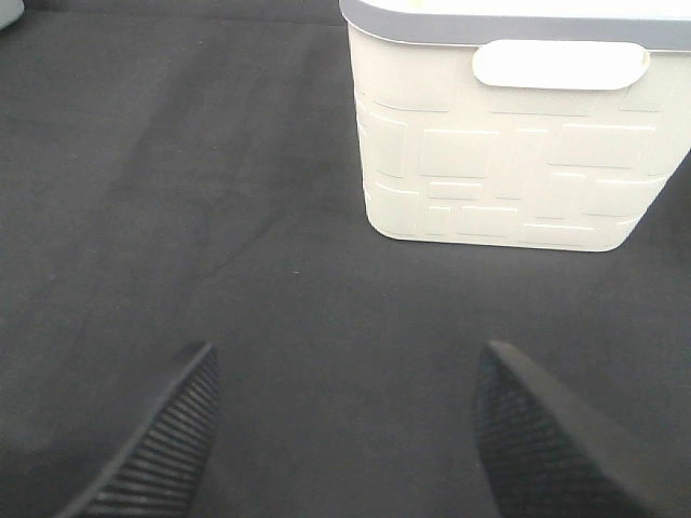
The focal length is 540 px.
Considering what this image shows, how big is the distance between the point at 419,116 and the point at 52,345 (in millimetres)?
259

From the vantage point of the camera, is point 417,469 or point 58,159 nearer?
point 417,469

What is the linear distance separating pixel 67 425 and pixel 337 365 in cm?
15.3

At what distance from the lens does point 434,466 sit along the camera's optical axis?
0.289 meters

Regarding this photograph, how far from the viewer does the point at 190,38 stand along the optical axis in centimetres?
63.5

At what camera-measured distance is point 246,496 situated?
275 mm

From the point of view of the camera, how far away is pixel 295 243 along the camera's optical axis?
0.403 m

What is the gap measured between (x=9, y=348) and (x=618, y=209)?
1.266ft

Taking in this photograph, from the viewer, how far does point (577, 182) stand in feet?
1.068

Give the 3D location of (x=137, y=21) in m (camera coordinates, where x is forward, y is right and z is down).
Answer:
(0.664, -0.253, -0.267)

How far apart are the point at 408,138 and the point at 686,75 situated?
0.442 ft

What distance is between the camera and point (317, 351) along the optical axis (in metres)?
0.337

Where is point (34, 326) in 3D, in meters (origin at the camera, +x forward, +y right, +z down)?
(0.343, -0.196, 0.054)

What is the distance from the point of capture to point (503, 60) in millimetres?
253

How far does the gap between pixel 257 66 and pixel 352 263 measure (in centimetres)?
30.6

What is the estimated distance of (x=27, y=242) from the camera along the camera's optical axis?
0.394 m

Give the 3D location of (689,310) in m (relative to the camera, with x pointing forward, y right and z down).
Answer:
(0.368, 0.232, 0.047)

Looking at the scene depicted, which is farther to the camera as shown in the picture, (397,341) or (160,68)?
(160,68)

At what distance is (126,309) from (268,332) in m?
0.095

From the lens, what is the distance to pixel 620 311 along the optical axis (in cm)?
36.6

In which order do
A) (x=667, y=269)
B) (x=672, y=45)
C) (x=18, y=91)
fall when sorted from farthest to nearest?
(x=18, y=91) → (x=667, y=269) → (x=672, y=45)

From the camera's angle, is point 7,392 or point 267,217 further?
point 267,217

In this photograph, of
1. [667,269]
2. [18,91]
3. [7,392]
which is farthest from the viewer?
[18,91]
